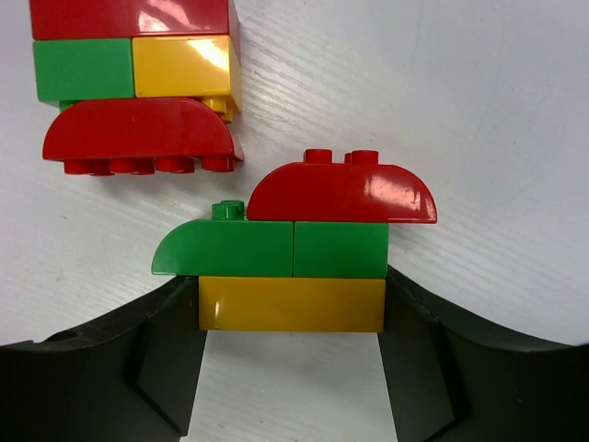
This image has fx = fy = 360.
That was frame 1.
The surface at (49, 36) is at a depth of 11.4 centimetres.
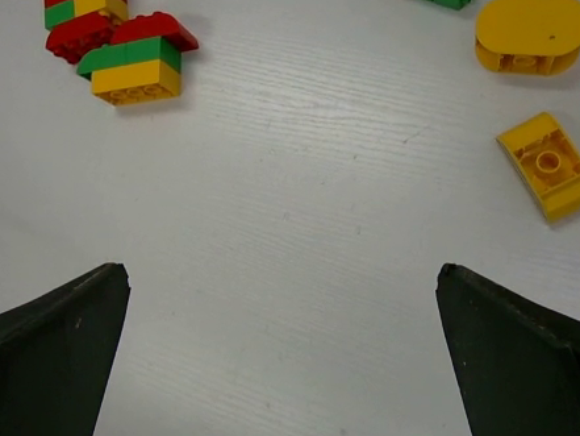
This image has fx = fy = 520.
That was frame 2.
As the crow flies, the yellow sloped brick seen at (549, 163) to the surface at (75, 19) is 37.6 centimetres.
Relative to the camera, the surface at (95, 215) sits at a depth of 42.6 centimetres.
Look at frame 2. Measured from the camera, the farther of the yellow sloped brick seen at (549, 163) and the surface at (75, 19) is the surface at (75, 19).
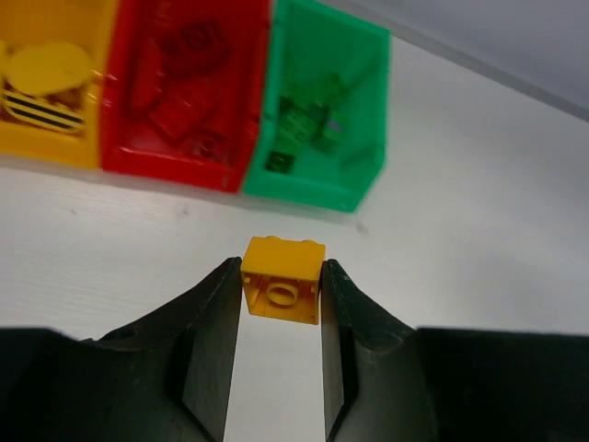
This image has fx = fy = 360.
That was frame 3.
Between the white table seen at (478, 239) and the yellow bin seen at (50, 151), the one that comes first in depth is the yellow bin.
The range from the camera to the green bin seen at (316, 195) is 35.2 centimetres.
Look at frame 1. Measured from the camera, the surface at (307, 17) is 14.6 centimetres away.
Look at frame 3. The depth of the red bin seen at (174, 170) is 31.3 centimetres.
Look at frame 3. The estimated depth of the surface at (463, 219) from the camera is 46.7 centimetres.
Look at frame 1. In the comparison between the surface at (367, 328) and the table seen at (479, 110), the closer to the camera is the surface at (367, 328).
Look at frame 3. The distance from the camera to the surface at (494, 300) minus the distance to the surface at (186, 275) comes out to 12.5 centimetres.
